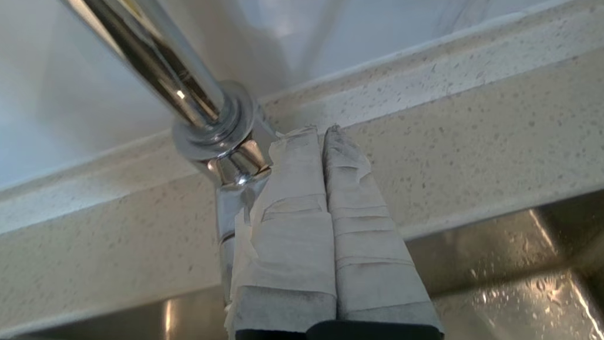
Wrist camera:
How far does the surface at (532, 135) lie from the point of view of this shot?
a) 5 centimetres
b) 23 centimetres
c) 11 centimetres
b) 23 centimetres

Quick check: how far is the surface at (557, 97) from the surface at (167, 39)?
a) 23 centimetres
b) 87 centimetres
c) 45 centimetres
a) 23 centimetres

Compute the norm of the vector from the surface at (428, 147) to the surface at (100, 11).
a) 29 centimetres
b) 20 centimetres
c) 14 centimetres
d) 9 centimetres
b) 20 centimetres

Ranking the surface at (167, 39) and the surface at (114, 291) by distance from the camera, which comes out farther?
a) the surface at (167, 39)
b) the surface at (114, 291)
b) the surface at (114, 291)

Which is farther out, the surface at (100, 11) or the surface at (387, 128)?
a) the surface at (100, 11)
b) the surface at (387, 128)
b) the surface at (387, 128)

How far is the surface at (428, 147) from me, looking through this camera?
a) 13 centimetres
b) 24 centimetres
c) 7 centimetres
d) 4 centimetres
b) 24 centimetres

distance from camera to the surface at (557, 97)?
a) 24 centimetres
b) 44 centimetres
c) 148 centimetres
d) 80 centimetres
a) 24 centimetres

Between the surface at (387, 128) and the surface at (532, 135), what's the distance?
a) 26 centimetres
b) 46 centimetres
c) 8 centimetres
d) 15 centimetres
c) 8 centimetres

